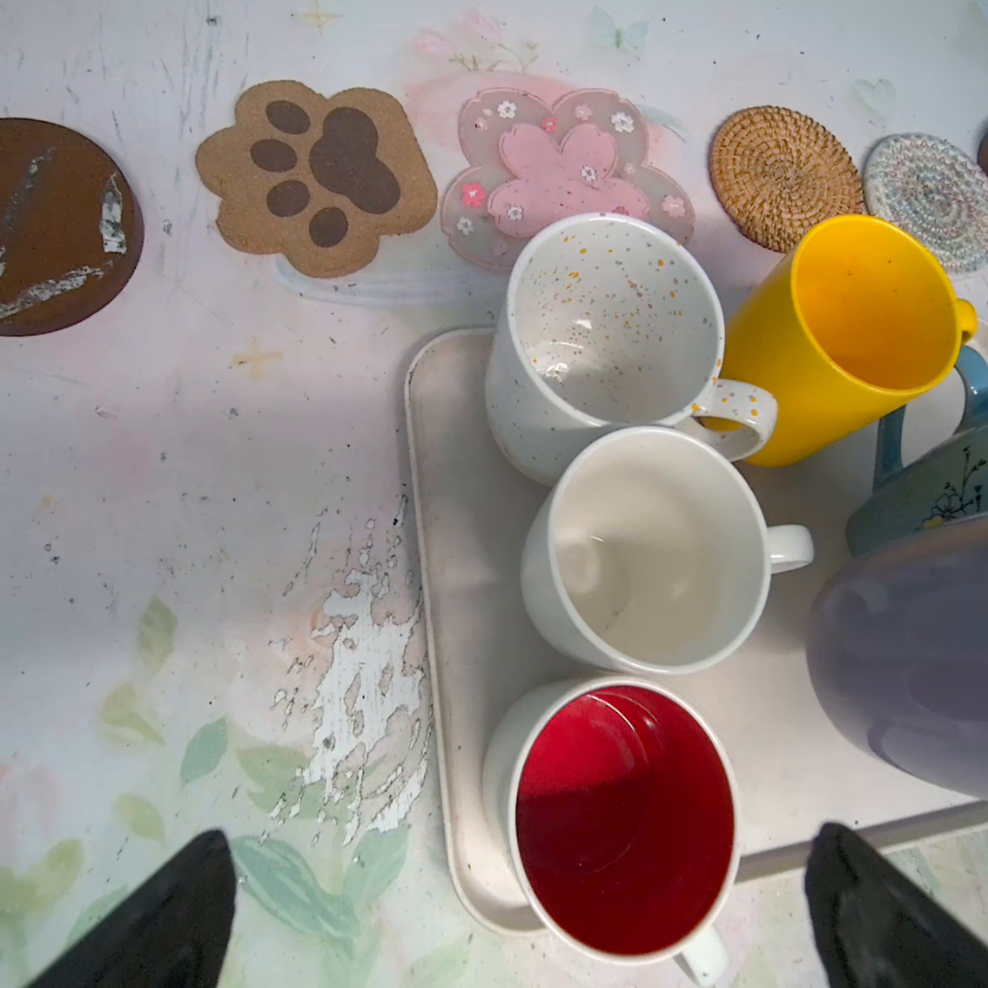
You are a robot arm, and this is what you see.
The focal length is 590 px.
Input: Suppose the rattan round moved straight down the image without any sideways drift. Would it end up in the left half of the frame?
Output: no
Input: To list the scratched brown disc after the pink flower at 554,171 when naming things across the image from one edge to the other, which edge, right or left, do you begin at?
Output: right
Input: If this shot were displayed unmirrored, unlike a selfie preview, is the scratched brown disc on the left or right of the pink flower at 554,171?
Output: left
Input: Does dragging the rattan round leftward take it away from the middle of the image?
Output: no
